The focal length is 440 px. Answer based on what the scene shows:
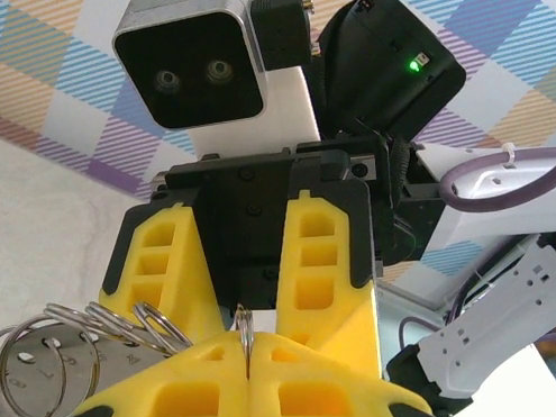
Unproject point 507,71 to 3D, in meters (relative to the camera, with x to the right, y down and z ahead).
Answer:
(0.329, -0.197, 0.647)

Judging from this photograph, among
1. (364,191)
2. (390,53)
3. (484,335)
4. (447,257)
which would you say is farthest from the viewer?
(447,257)

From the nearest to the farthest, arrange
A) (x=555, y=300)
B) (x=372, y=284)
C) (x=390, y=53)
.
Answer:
1. (x=372, y=284)
2. (x=390, y=53)
3. (x=555, y=300)

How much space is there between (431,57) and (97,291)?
0.45 m

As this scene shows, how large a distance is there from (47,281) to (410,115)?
1.436 feet

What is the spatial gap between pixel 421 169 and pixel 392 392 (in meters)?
0.25

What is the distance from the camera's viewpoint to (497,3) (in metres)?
0.59

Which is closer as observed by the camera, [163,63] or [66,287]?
[163,63]

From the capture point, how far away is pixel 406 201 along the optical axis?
0.27 metres

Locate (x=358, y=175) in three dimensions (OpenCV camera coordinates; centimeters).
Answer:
(3.1, -1.3, 17.5)

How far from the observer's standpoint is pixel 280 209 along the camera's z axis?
17.2 cm

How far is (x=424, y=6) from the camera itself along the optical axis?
0.58 meters

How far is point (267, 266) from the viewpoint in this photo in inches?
7.17

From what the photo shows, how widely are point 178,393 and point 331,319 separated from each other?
0.05 metres

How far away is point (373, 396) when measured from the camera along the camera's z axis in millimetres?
67

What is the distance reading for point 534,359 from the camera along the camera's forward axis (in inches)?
39.72

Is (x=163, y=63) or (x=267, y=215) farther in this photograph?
(x=267, y=215)

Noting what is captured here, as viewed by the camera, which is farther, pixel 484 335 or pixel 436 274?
pixel 436 274

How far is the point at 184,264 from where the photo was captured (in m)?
0.14

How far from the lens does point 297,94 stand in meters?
0.16

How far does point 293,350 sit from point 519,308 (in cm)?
45.3

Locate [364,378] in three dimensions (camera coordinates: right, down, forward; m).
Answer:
(0.014, 0.027, 0.073)

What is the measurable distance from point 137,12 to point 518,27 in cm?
62.9
